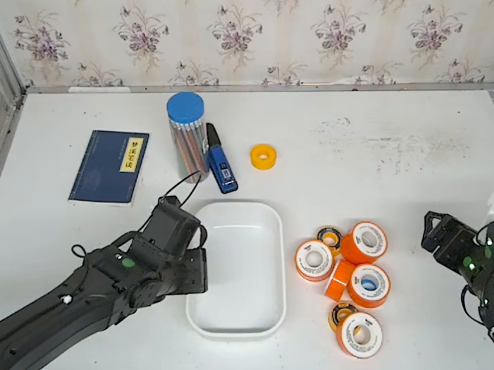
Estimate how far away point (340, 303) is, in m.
0.885
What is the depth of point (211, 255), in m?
0.950
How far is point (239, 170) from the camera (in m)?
1.085
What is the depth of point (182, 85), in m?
1.263
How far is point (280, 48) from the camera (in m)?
1.202
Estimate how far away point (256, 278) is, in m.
0.932
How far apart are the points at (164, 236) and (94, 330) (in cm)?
14.2
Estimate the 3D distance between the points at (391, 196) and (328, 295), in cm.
29.9
